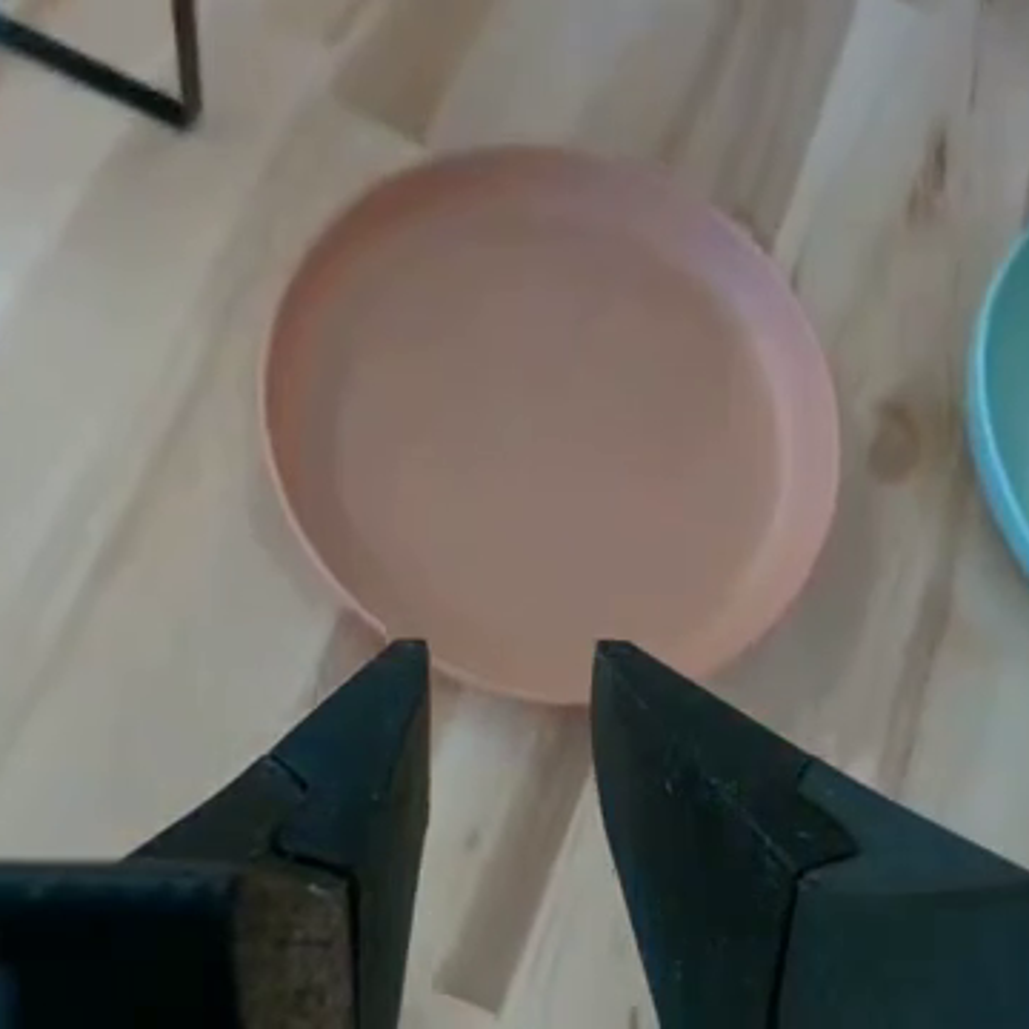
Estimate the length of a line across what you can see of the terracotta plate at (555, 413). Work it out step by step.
True size ≈ 18.7 cm
Opposite edges: (279, 484), (822, 358)
Apparent size = √((822 − 279)² + (484 − 358)²) = 557 px
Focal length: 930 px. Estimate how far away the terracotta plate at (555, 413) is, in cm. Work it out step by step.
Distance from the camera = focal length × true size / apparent size = 930 × 18.7 / 557 = 31.2 cm
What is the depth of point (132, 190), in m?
0.307
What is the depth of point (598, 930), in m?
0.268
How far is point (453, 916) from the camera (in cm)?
26.3
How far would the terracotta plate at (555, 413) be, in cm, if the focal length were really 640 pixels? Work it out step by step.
Distance from the camera = focal length × true size / apparent size = 640 × 18.7 / 557 = 21.5 cm
